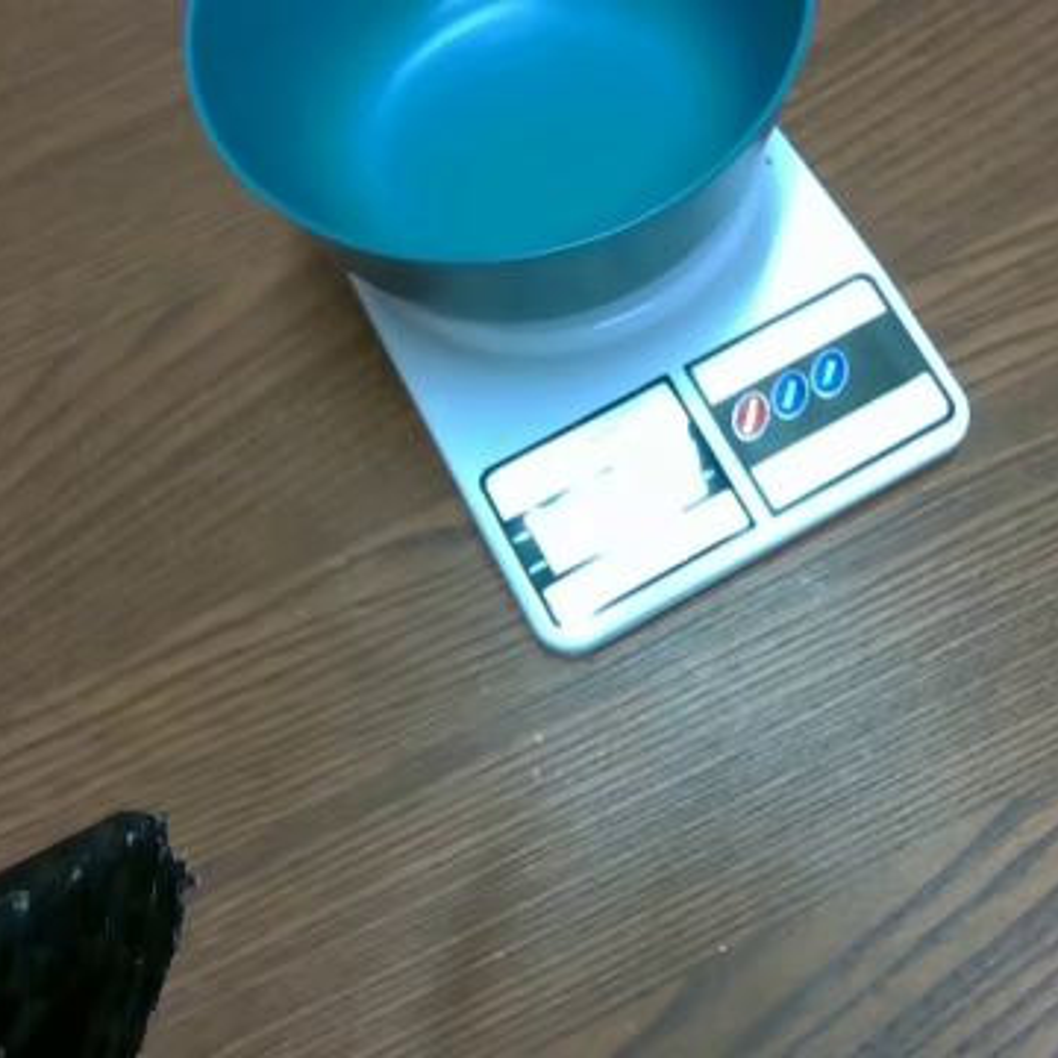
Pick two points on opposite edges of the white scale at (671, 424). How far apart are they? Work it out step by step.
Actual size ≈ 15.1 cm
Edges: (455, 474), (874, 256)
Size in the image = √((874 − 455)² + (474 − 256)²) = 472 px
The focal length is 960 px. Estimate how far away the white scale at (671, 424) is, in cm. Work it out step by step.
Depth = focal length × actual size / size in the image = 960 × 15.1 / 472 = 30.7 cm
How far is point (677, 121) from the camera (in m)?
0.30
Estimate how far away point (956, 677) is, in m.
0.29
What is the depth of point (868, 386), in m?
0.30
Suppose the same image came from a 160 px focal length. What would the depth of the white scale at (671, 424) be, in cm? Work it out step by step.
Depth = focal length × actual size / size in the image = 160 × 15.1 / 472 = 5.1 cm
